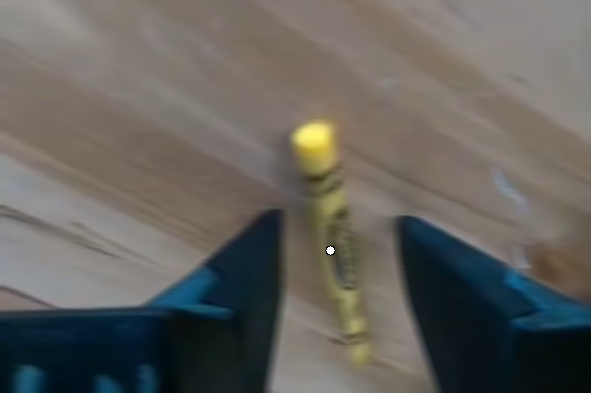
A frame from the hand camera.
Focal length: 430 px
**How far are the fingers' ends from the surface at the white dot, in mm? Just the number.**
8

